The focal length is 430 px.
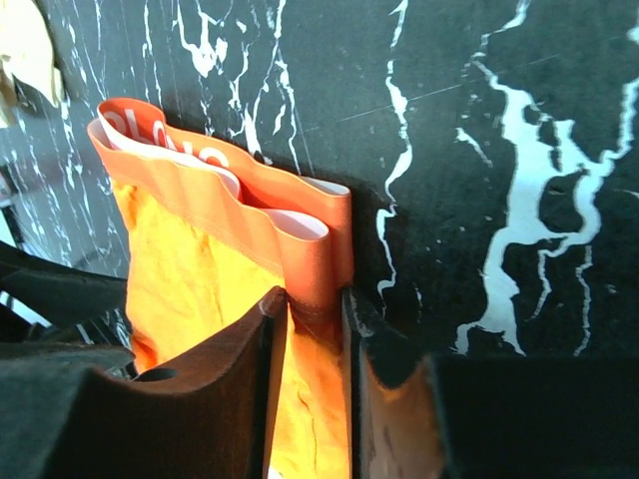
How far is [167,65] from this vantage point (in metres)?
0.186

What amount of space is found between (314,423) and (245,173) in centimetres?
10.7

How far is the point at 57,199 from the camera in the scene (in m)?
0.424

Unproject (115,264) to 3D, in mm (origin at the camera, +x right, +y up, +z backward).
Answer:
(-167, -21, -360)

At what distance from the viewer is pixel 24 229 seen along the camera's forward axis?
655mm

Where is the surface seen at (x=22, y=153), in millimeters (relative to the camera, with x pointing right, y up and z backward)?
(-308, 90, -457)

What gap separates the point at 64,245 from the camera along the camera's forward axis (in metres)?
0.483

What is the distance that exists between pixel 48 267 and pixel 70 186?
0.092m

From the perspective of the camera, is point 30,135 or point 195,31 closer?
point 195,31

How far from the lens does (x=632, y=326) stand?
88 millimetres

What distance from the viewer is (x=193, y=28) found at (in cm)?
16.2

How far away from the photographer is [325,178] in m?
0.141

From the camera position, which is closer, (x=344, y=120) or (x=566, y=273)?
(x=566, y=273)

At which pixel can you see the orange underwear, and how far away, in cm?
[190,268], 21.8 cm

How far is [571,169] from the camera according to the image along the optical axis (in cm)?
8.6

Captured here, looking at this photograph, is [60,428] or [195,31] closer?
[60,428]

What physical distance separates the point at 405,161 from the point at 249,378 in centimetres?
6.8

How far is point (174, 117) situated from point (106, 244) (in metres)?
0.202
